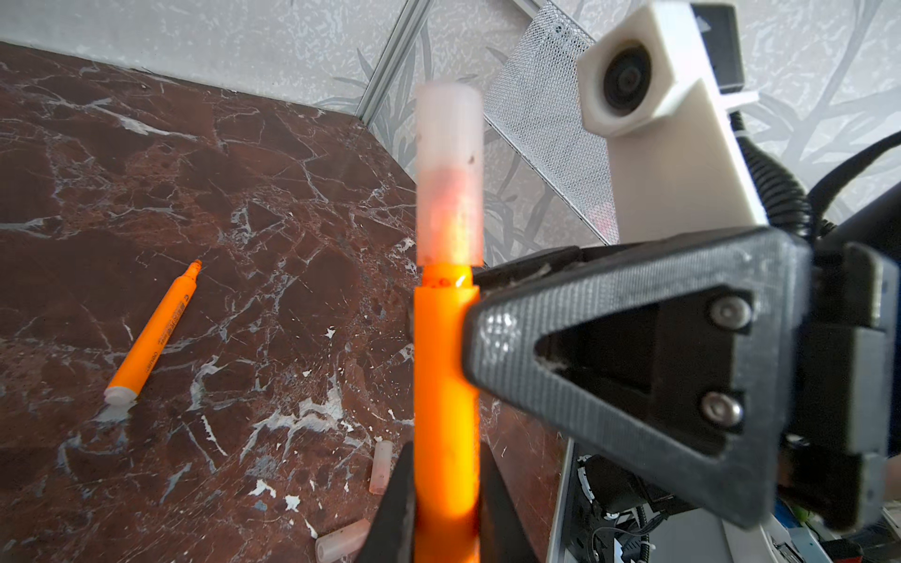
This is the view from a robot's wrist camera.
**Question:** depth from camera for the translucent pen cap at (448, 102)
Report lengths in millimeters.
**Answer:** 61 millimeters.

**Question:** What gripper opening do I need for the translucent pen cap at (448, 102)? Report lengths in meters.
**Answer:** 0.014 meters.

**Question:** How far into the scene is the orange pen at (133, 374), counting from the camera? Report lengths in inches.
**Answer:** 8.0 inches.

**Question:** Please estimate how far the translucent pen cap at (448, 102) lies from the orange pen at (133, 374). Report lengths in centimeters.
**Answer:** 26.3 centimeters.

